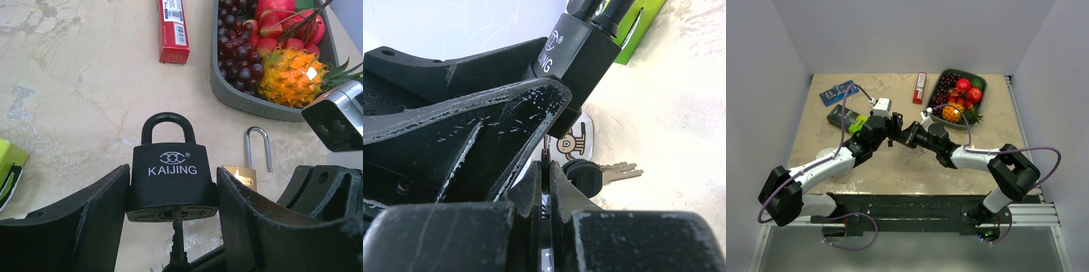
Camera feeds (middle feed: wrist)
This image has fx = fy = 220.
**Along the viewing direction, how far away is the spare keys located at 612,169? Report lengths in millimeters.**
176 millimeters

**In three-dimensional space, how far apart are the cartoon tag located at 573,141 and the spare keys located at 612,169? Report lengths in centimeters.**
21.5 centimeters

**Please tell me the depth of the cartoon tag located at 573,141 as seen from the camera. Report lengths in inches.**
15.4 inches

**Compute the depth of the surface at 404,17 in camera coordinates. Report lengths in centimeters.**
50.5 centimeters

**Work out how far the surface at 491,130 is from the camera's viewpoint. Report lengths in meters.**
0.086 meters

